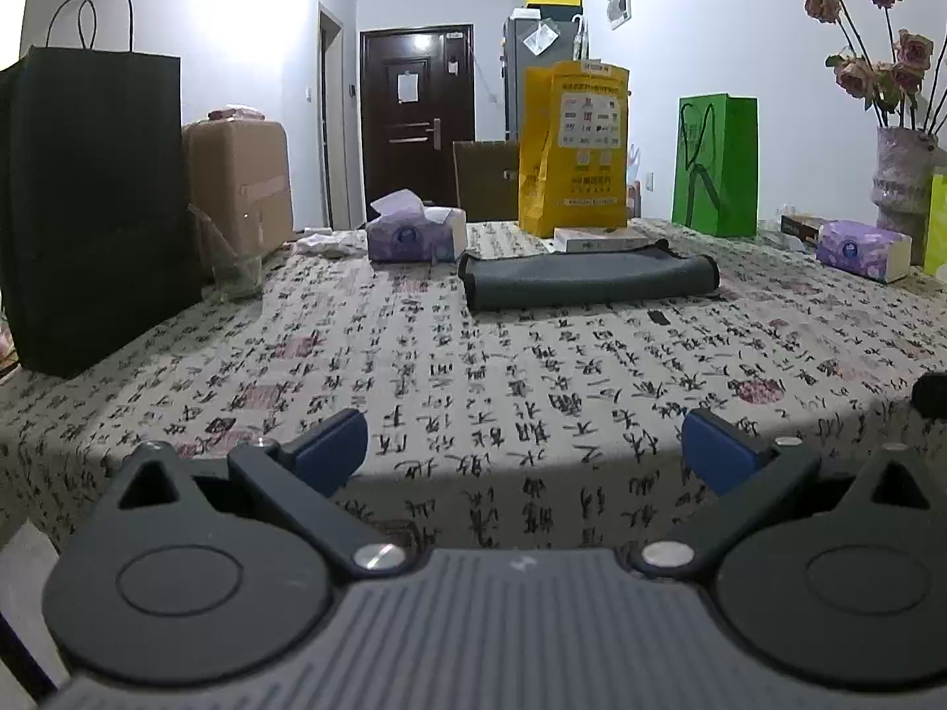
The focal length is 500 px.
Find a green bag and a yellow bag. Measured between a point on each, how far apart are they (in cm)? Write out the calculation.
Green bag: at (717, 156), depth ≈ 83.6 cm
Yellow bag: at (574, 133), depth ≈ 78.5 cm
Offset across the image ≈ 27.2 cm
Depth offset = 83.6 - 78.5 = 5.1 cm
Total distance = sqrt(offset across the image^2 + depth offset^2) = sqrt(27.2^2 + 5.1^2) = 27.7 cm
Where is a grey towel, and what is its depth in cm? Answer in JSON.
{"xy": [647, 273], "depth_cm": 53.7}
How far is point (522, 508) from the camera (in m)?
0.266
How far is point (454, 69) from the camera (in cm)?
455.5
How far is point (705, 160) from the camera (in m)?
0.872
